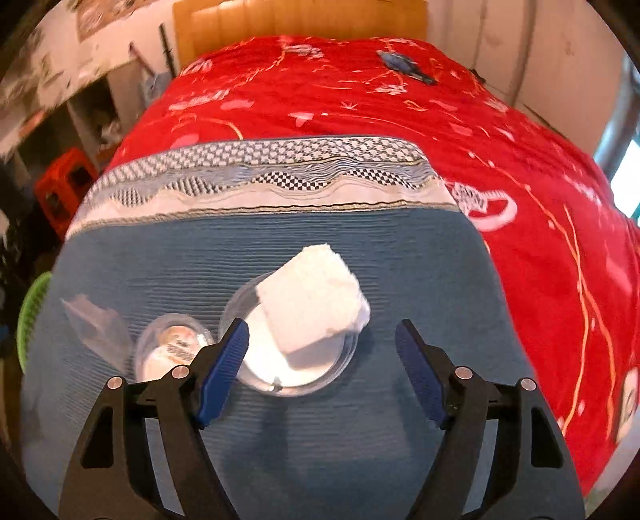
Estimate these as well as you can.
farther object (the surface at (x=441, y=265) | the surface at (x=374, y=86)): the surface at (x=374, y=86)
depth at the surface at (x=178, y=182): 29.0 centimeters
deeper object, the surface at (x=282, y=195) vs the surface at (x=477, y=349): the surface at (x=282, y=195)
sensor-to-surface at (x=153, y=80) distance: 98.2 centimeters
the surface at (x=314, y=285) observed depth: 15.1 centimeters
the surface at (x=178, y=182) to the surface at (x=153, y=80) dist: 153.2 centimeters
